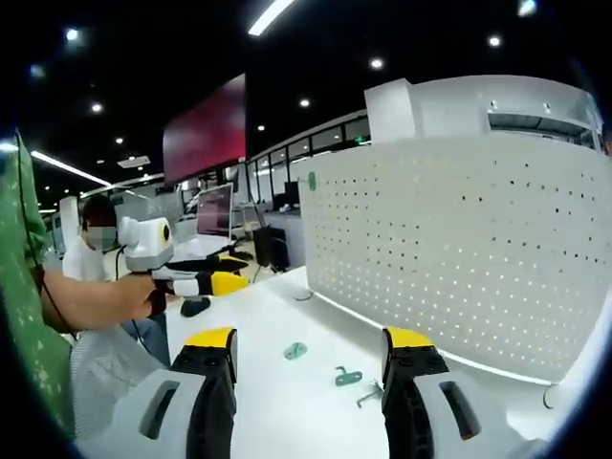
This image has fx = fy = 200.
From where this photo was taken, how far away is the small metal hook located at (368, 392)? Reply in plain English. Around 24 centimeters.
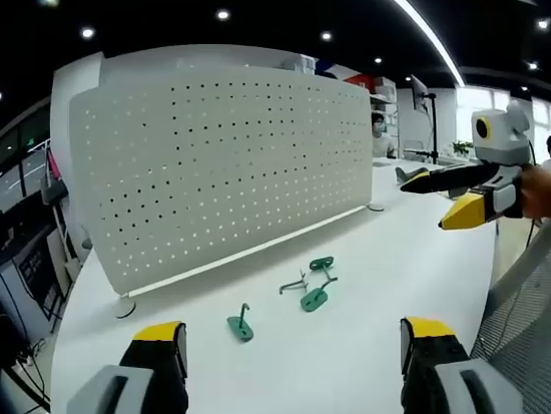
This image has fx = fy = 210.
From where this photo was taken, how far away is the spot at pixel (175, 151)? Reply in plain English. Around 31 centimeters.
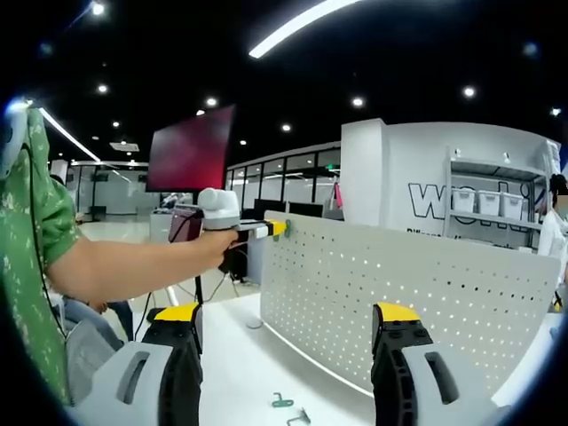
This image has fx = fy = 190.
From where this photo was taken, how far away is the mounting plate located at (399, 293)? Reply in plain English. Around 25 centimeters.
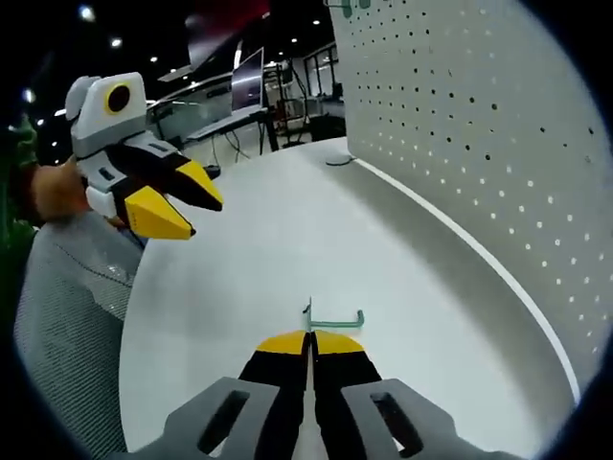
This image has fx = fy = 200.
From where this photo was taken, how far away is the white desk located at (249, 250)? Reply in plain English. Around 22 centimeters.
